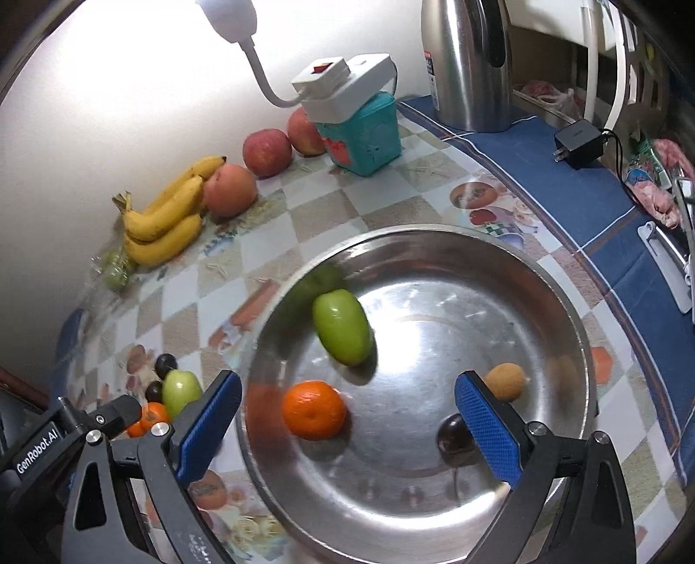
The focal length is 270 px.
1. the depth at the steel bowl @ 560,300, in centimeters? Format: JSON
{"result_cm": 12.9}
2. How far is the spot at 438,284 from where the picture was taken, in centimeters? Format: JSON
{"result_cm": 19.3}
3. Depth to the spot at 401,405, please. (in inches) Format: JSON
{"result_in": 6.4}
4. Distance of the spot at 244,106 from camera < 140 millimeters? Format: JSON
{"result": false}
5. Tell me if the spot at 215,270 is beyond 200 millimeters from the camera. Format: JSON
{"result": true}
